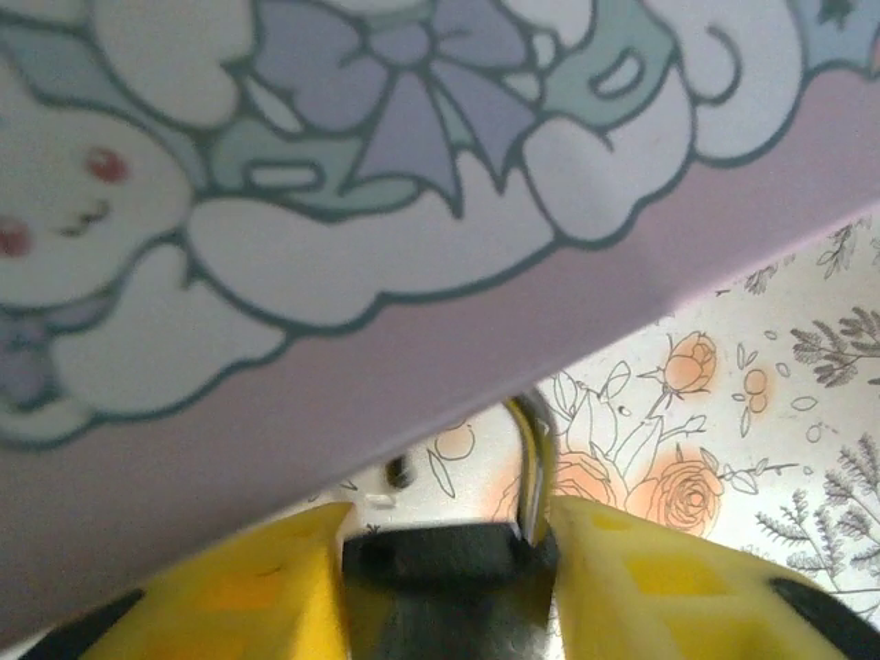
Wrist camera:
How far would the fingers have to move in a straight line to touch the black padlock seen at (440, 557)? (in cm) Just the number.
0.8
